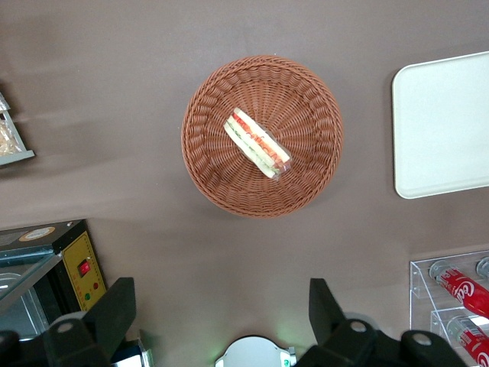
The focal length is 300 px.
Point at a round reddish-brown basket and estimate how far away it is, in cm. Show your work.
Pixel: (280, 95)
Edge pixels: (262, 56), (262, 217)
Size in pixels = 217 - 56 = 161 px
Real size ≈ 28.9 cm
Distance from the camera = focal length × real size / size in pixels = 300 × 28.9 / 161 = 53.9 cm
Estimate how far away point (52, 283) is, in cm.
52.3
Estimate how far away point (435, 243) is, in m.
0.660
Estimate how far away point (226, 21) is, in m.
0.527
